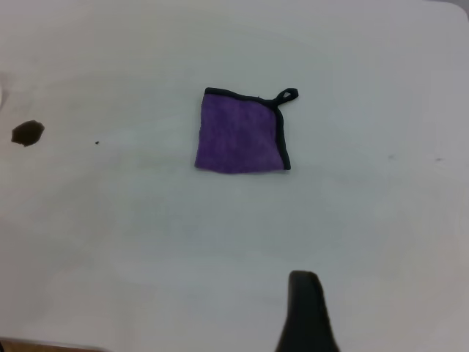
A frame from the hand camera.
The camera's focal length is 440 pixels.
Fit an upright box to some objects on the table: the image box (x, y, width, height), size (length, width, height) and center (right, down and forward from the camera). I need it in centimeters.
1. purple cloth: [195, 89, 94, 85], [11.8, 10.6, 1.6], [0.9, -5.8, 56.9] cm

